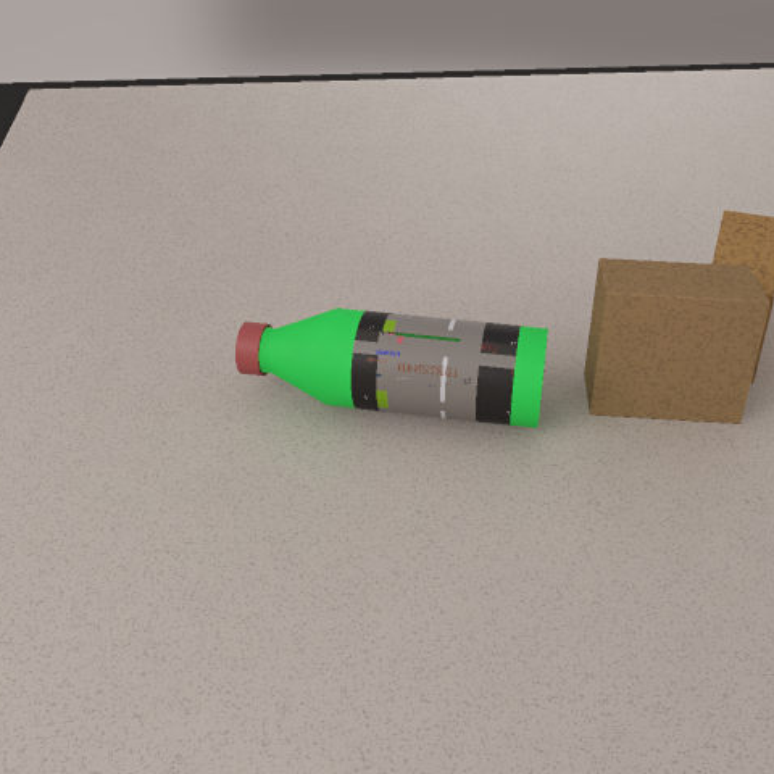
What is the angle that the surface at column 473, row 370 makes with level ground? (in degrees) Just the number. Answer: 58
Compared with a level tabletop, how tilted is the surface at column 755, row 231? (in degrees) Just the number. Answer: 0
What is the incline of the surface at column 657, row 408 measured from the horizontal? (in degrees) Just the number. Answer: 90
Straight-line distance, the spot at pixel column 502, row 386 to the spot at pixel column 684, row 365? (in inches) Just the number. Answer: 4.1
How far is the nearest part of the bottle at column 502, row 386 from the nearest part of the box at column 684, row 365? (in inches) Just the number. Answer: 1.1
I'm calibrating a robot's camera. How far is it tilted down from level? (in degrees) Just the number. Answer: 32
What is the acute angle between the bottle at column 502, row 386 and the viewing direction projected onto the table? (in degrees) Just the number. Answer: 78
